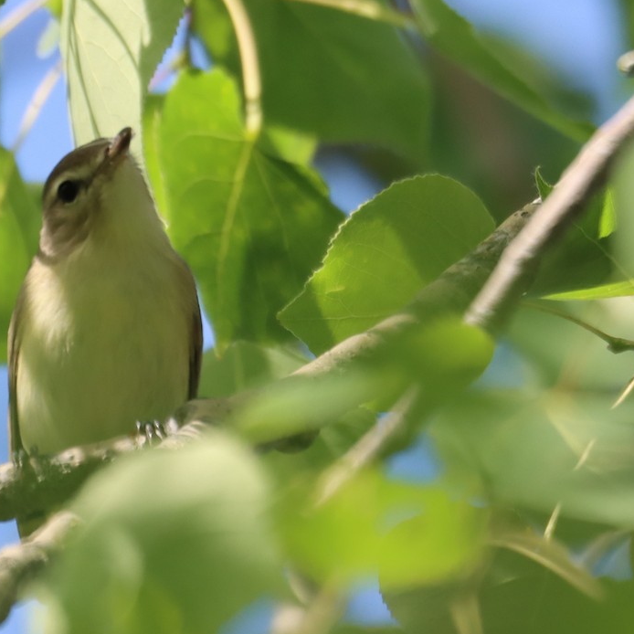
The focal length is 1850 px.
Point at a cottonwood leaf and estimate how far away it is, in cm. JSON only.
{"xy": [237, 210], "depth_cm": 33.5}
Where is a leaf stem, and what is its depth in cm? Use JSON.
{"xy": [330, 1], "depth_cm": 35.4}
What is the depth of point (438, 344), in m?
0.167
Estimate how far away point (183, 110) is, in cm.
33.2
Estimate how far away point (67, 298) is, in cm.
43.5
